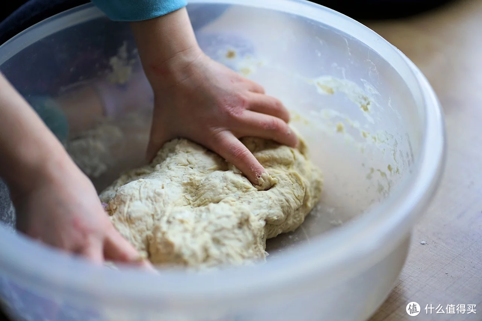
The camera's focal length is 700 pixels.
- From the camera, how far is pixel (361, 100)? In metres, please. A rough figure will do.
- 0.65 metres
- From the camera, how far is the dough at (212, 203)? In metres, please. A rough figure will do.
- 0.55 metres
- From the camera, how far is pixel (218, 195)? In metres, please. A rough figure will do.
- 0.57 metres
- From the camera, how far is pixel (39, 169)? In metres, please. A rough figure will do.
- 0.50 metres
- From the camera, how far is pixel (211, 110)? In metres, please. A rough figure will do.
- 0.62 metres
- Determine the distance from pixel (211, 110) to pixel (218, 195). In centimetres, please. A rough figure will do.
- 9 centimetres
